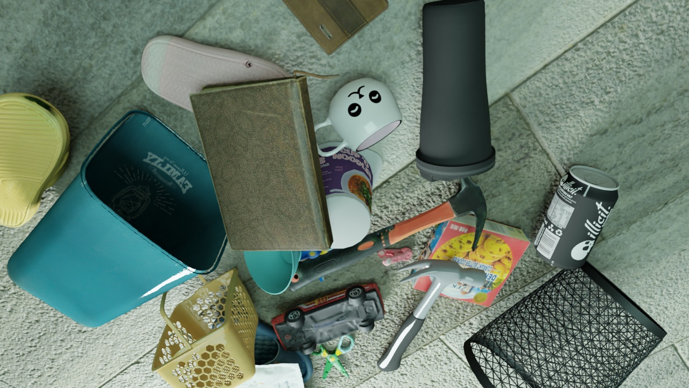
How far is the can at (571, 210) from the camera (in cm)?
75.1
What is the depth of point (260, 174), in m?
0.57
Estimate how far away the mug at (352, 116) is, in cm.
64.0
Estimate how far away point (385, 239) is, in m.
0.74
